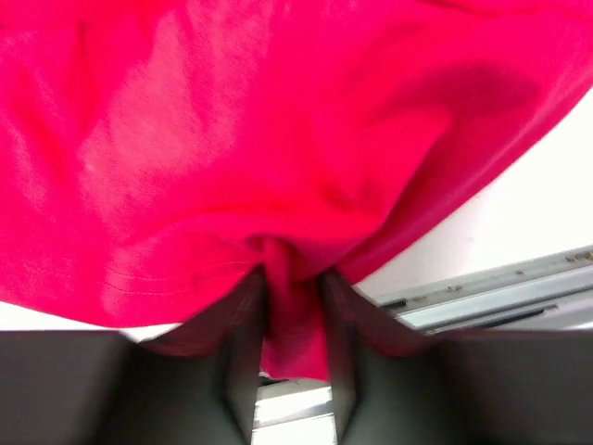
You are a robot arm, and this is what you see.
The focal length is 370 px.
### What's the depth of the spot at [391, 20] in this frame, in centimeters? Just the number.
11

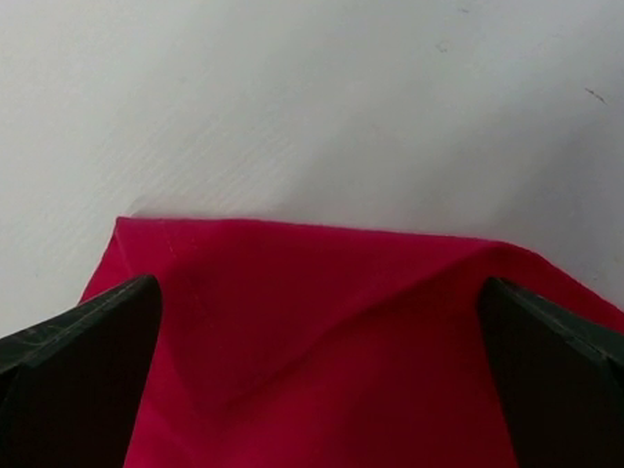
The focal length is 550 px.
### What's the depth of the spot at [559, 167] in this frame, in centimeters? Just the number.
15

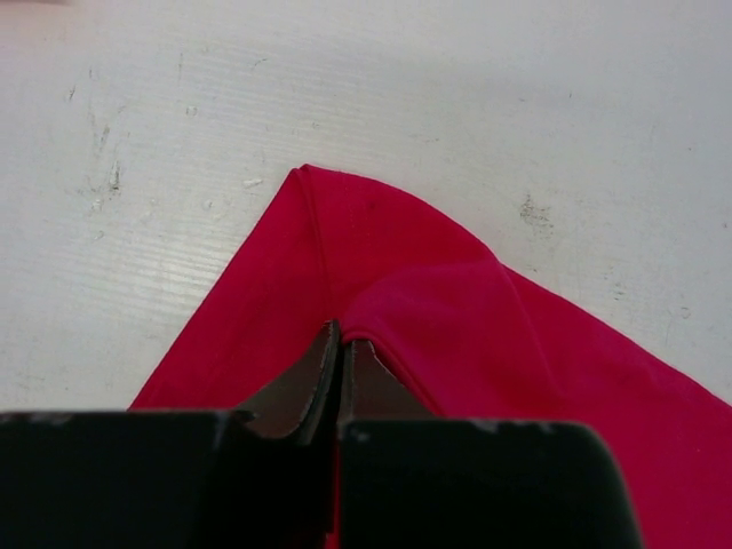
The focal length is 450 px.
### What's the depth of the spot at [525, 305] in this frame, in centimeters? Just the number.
20

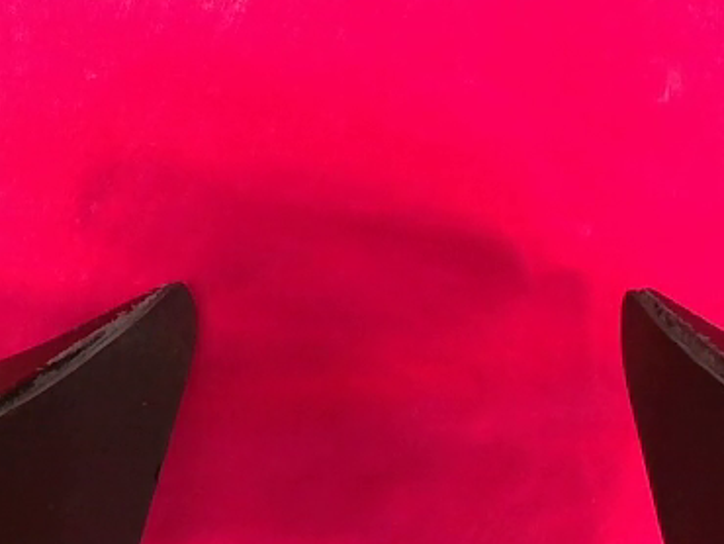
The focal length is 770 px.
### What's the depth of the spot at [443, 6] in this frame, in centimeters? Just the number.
16

